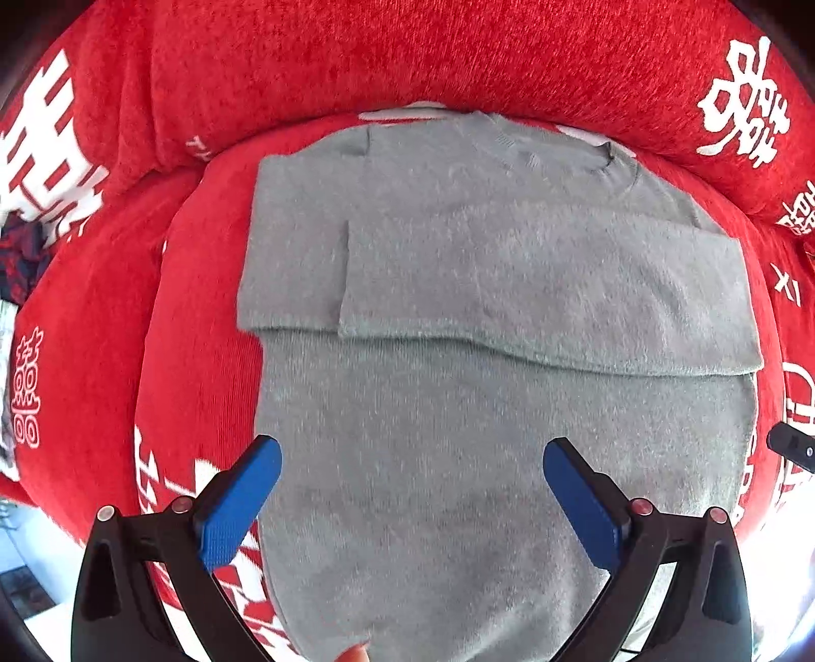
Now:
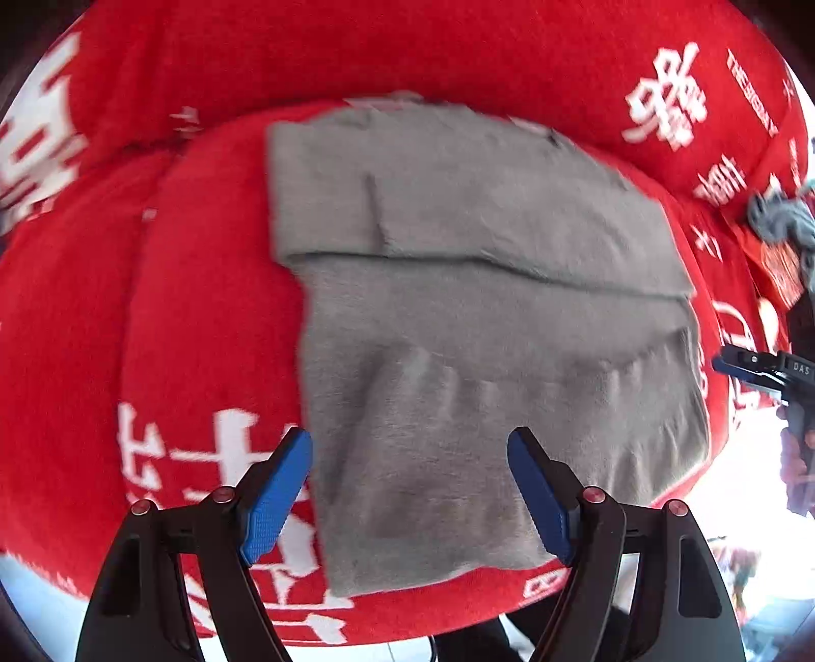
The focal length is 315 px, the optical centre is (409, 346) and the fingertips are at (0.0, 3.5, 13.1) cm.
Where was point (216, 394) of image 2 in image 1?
[195, 447]
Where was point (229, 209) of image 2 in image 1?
[217, 259]
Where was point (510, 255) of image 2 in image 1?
[501, 338]
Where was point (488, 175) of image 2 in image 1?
[501, 216]
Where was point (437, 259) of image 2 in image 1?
[405, 340]
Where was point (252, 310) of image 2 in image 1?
[226, 378]
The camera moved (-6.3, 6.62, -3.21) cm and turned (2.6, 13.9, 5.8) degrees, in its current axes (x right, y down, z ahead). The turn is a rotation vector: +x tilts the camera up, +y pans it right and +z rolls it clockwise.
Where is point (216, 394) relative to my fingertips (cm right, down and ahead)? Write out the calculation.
In image 1: (195, 447)
Lens distortion: too large to triangulate
Depth by eye ≈ 16.5 cm
Right of the camera ≈ -11.8 cm
Down from the camera ≈ 2.9 cm
From the fingertips = (right, down, depth) − fingertips = (-11.8, 2.9, 16.5) − (0.0, 3.5, 13.1) = (-11.8, -0.6, 3.4) cm
Between the fingers? no
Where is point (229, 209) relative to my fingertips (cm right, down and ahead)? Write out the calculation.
In image 1: (217, 259)
Lens distortion: noticeable, but triangulation still works here
With the camera's turn undone = (217, 259) rotated by (-2.6, -13.9, -5.8) degrees = (85, 285)
Disparity in x = 85 − 229 = -144 px
Pixels from centre = 85 − 409 = -324 px
Depth = (focal length × move right − pixels from centre × move ahead) / disparity = (315 × (-6.3) − (-324) × (-3.21)) / (-144) = (-1984.5 − 1040.04) / (-144) = -3024.54 / (-144) = 21.0 cm
Right of the camera ≈ -14.7 cm
Down from the camera ≈ -11.3 cm
From the fingertips = (right, down, depth) − fingertips = (-14.7, -11.3, 21.0) − (0.0, 3.5, 13.1) = (-14.7, -14.8, 7.9) cm
Between the fingers? no
